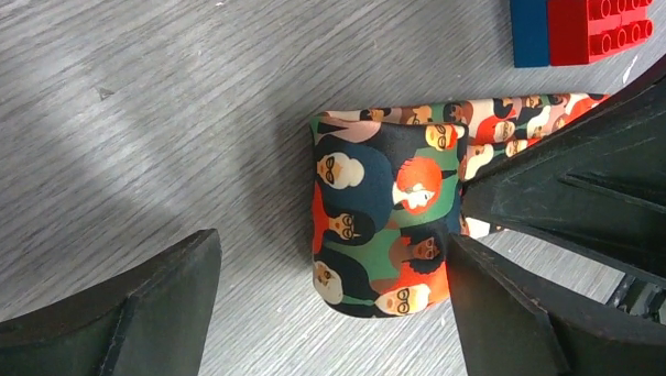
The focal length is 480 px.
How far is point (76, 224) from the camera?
0.138m

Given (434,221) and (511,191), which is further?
(511,191)

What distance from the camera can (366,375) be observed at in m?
0.218

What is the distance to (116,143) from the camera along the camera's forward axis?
14.0 centimetres

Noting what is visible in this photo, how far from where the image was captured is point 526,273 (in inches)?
4.14

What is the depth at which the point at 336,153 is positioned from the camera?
0.480 feet

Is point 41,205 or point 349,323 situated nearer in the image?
point 41,205

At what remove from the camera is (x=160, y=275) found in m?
0.104

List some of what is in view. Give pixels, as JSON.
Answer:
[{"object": "tie", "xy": [373, 230]}]

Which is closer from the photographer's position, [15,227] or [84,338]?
[84,338]

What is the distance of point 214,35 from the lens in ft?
0.500

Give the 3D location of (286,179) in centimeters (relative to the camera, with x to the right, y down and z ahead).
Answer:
(-1.7, -0.3, 17.7)

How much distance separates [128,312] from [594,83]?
1.016 ft

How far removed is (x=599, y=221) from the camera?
0.163 m

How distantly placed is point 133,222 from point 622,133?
0.512 feet

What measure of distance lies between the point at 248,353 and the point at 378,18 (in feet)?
0.460

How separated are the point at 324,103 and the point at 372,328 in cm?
10.3

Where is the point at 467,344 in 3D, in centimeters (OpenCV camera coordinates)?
(3.6, 4.2, 12.6)
